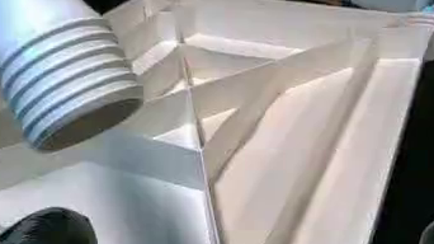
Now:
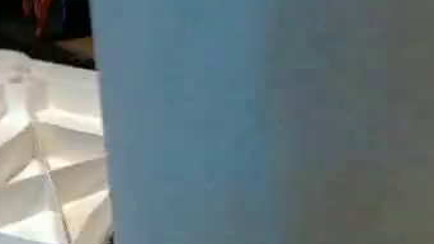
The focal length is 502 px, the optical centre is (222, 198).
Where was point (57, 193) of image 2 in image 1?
[196, 106]
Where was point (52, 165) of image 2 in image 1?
[195, 82]
